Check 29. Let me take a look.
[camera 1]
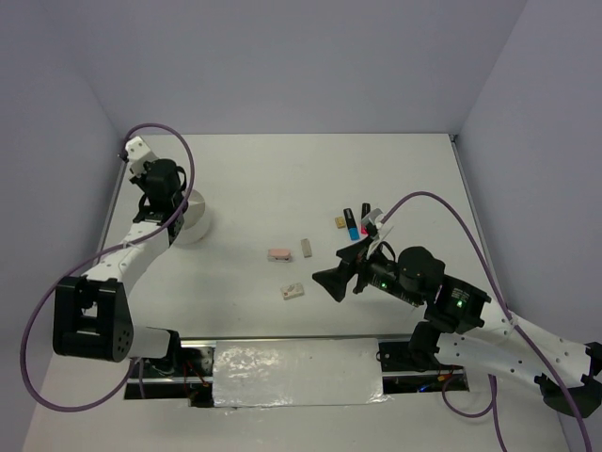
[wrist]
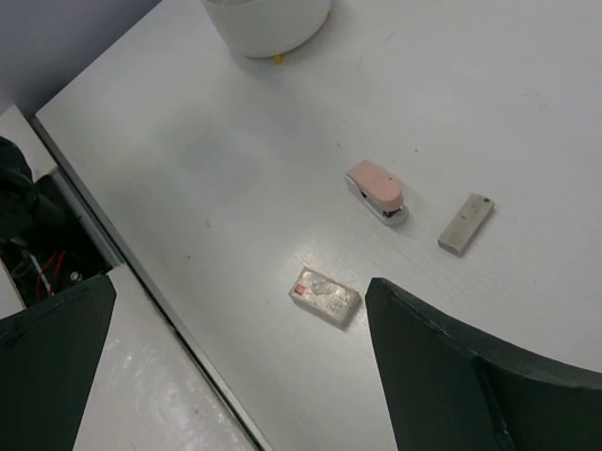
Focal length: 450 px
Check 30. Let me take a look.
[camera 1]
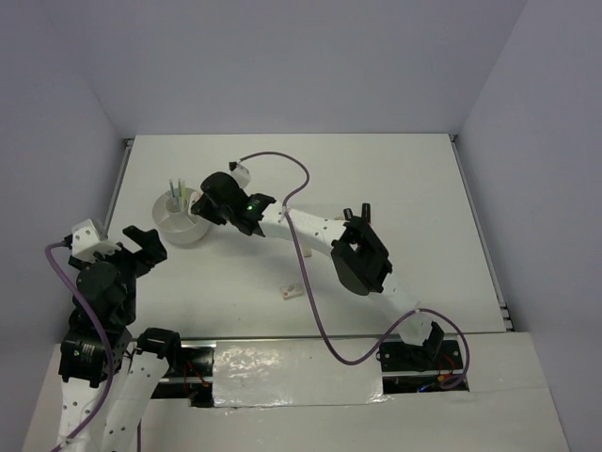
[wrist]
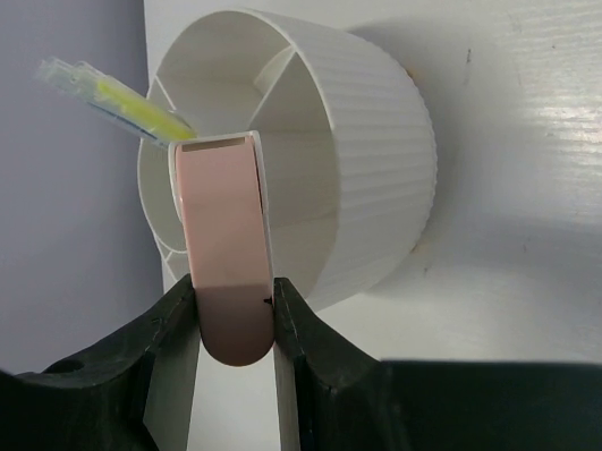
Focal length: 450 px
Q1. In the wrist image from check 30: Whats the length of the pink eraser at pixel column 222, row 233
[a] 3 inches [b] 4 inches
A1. a

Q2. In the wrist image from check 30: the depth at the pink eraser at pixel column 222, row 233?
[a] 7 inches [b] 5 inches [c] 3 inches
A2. b

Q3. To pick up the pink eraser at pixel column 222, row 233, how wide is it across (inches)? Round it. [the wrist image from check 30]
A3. 1 inch

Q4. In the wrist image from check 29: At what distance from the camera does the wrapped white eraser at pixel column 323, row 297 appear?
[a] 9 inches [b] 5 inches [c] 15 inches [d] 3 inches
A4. c

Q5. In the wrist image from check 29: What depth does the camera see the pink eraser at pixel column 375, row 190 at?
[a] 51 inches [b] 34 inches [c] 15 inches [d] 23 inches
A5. c

